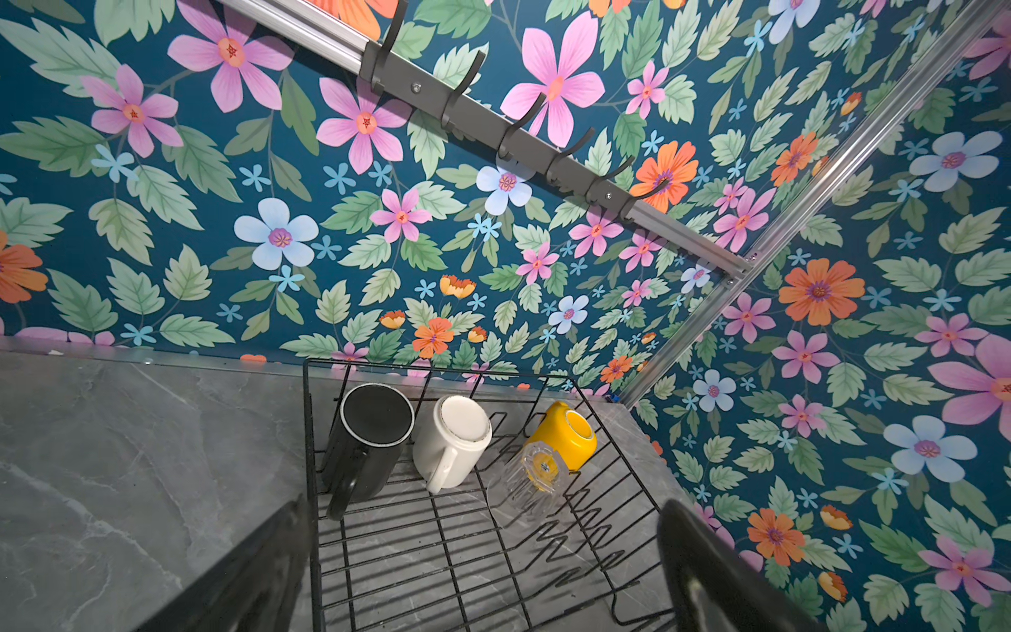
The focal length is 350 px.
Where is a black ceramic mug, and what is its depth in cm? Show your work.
Position in the image: (361, 465)
Opposite edges: (327, 444), (396, 461)
Apparent size = √((396 - 327)² + (461 - 444)²) = 71 px
True size ≈ 7.2 cm
Distance = focal length · true size / apparent size = 350 · 7.2 / 71 = 35.5 cm
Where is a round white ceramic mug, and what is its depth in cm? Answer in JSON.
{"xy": [454, 443], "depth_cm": 41.8}
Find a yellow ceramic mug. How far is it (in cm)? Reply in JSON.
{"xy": [558, 437], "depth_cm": 50.5}
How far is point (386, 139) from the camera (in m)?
0.41
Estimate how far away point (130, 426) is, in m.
0.37
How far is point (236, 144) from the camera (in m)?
0.37
